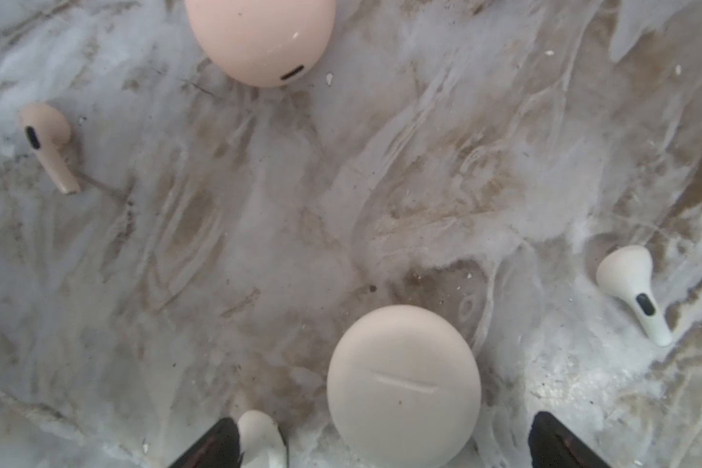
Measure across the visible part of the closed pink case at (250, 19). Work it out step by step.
True span ≈ 4.7 cm
Opposite edges: (189, 19), (334, 19)
Span in the image = 334 − 189 = 145 px
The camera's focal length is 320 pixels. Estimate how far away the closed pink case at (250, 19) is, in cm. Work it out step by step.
Depth = focal length × true span ÷ span in the image = 320 × 4.7 ÷ 145 = 10.4 cm
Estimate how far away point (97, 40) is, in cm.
12.8
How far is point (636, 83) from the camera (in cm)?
10.6
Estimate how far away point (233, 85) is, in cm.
12.2
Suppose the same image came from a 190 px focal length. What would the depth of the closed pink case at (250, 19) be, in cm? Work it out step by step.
Depth = focal length × true span ÷ span in the image = 190 × 4.7 ÷ 145 = 6.2 cm
